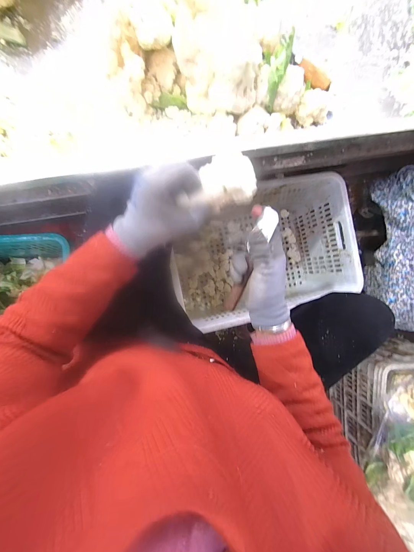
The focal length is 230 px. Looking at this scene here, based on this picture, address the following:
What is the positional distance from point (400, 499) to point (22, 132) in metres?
1.093

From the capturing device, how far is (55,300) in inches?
10.88

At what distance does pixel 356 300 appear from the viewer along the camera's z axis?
0.450 m

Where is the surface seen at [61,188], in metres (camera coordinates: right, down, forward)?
(-0.280, -0.168, 0.444)

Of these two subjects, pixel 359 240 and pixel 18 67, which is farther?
pixel 359 240

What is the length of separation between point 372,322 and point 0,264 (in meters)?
0.973

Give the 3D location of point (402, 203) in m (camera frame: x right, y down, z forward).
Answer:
(0.496, -0.184, 0.588)

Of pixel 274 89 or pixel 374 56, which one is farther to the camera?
pixel 374 56

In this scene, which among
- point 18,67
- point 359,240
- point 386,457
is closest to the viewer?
point 18,67

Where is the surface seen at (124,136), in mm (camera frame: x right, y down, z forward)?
(-167, -284, 471)

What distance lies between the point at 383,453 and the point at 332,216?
0.627 m

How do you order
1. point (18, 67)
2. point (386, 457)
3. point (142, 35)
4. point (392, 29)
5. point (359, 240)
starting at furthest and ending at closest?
point (359, 240) > point (392, 29) > point (386, 457) > point (18, 67) > point (142, 35)

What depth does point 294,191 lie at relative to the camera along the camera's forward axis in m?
0.699

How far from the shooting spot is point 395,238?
0.571m

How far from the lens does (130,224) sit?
279 millimetres

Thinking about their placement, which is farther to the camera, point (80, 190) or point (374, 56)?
point (374, 56)

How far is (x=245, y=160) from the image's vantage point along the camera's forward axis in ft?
1.015

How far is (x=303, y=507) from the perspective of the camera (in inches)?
6.04

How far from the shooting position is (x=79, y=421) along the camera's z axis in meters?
0.157

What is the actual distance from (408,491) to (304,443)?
20.59 inches

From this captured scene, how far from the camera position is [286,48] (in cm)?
42.3

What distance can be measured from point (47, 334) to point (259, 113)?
0.534 metres

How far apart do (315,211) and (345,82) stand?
33.1cm
